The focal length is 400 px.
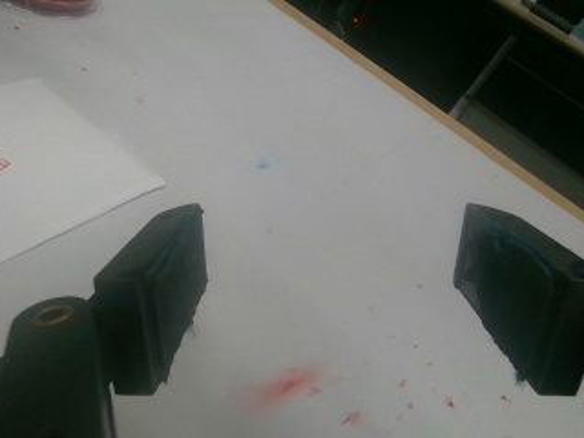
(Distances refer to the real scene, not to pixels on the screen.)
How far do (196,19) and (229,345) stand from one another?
34.3 centimetres

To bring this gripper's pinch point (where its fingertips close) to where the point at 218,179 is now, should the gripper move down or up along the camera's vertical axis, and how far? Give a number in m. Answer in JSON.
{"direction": "up", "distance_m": 0.030}

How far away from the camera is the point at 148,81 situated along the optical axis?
29.0cm

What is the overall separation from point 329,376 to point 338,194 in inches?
5.35

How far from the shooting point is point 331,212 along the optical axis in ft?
0.869

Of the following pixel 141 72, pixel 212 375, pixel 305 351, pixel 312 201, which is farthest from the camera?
pixel 141 72

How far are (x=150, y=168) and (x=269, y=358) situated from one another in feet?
0.416

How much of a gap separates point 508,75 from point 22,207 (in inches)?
68.16

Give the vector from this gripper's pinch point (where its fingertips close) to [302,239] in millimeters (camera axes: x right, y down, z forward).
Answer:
(-5, 6, 124)

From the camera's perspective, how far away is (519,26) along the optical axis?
1035 millimetres

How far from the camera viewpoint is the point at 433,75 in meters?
1.733

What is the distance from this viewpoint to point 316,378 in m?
0.178

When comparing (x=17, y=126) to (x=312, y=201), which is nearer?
(x=17, y=126)

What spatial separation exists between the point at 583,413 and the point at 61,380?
0.917 ft

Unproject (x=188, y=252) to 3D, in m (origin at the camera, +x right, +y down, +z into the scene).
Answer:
(-0.023, 0.007, 0.088)

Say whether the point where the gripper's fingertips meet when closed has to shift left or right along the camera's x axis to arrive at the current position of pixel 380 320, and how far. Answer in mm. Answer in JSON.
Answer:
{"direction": "right", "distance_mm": 37}

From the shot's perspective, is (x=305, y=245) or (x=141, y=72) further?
(x=141, y=72)

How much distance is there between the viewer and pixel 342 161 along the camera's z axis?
1.033 feet

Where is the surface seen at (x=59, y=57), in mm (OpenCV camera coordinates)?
(-157, -109, 270)

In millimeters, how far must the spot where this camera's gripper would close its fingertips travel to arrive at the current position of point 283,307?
96

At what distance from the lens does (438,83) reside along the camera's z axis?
67.68 inches

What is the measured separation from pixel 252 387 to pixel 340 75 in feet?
1.183

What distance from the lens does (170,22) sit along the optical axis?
367 millimetres

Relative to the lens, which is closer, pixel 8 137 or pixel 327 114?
pixel 8 137

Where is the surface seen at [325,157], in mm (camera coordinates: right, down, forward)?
(27, -48, 308)

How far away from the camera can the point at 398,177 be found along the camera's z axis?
12.98 inches

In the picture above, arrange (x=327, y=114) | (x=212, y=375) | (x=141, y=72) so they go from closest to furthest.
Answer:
1. (x=212, y=375)
2. (x=141, y=72)
3. (x=327, y=114)
